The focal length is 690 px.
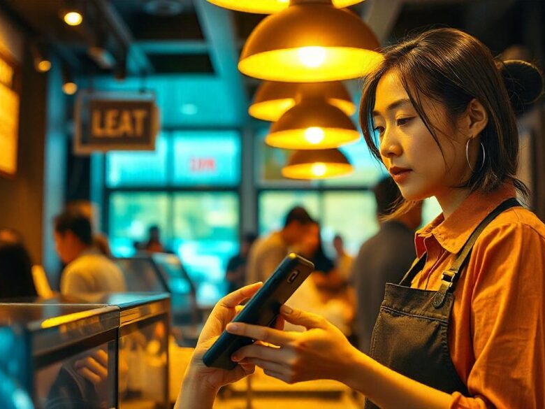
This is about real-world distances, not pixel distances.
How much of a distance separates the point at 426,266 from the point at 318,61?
45.0 inches

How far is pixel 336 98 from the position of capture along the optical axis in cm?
321

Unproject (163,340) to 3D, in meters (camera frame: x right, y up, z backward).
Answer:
(-0.33, -0.42, -2.11)

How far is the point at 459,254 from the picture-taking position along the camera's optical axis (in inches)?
49.1

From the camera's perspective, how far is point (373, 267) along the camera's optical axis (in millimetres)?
3378

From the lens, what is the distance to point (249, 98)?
9226mm

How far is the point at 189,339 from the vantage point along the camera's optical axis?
12.3ft

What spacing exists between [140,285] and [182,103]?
18.1 ft

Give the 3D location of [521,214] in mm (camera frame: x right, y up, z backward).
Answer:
(425, -18, -1164)

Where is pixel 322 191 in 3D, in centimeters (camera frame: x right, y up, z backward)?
(85, 21, -1164)

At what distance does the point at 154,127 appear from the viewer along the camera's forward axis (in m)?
6.14

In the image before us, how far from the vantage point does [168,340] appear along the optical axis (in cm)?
215

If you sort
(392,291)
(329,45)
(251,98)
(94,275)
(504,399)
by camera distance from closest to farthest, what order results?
1. (504,399)
2. (392,291)
3. (329,45)
4. (94,275)
5. (251,98)

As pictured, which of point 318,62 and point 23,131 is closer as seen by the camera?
point 318,62

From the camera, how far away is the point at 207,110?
10.3m

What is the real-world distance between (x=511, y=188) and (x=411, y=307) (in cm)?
30

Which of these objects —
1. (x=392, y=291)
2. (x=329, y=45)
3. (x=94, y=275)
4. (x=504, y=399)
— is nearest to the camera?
(x=504, y=399)

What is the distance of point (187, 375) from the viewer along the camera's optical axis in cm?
132

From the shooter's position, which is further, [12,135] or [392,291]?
[12,135]

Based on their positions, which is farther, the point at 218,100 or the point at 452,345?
the point at 218,100

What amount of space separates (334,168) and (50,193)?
3.53 m

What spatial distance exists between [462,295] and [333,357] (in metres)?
0.27

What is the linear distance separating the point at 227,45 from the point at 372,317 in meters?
3.68
